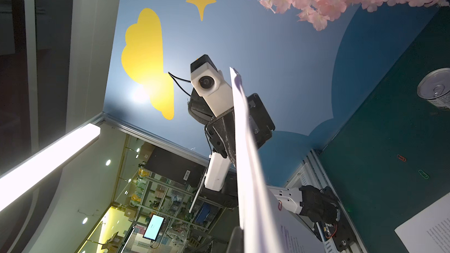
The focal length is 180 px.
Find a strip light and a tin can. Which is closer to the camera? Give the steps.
Strip light: pixel (34, 169), depth: about 52.6 cm
Tin can: pixel (444, 88), depth: about 42.8 cm
Compare the depths: 42.8 < 52.6
Closer: tin can
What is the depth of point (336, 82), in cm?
74.2
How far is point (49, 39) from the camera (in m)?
1.991
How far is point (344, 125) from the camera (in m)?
0.780
